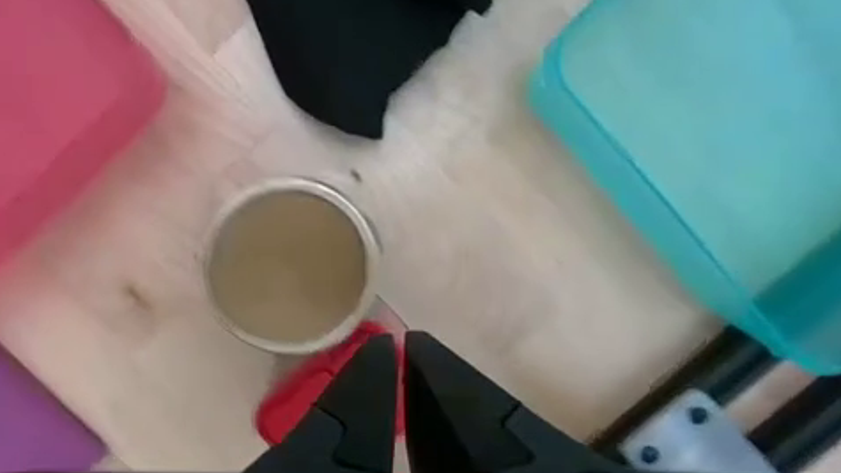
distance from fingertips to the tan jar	0.083 m
